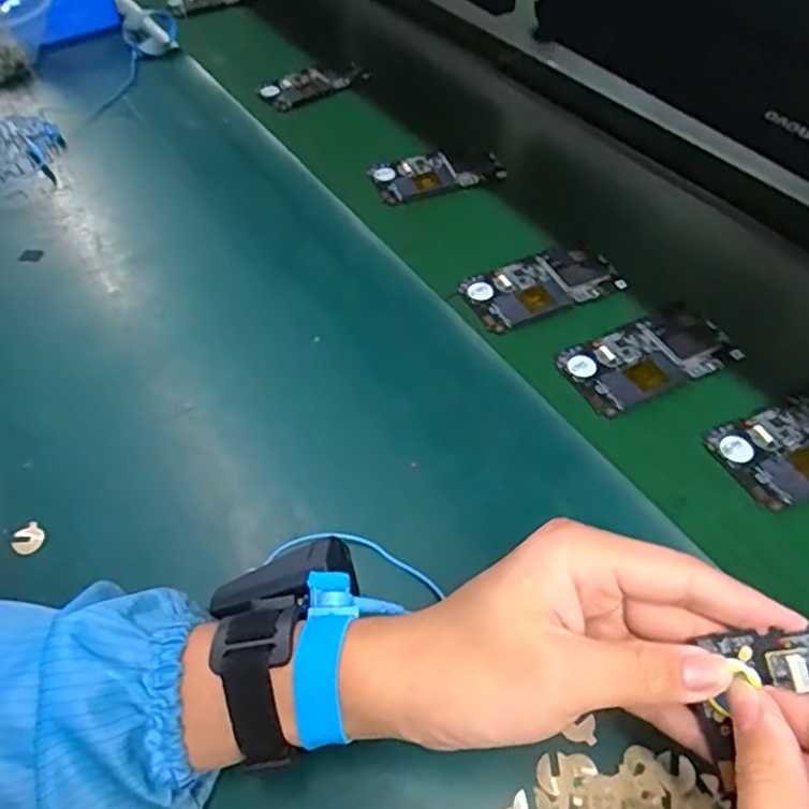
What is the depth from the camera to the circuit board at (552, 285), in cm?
52.7
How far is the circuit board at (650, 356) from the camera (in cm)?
47.4
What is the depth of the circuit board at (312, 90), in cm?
76.0
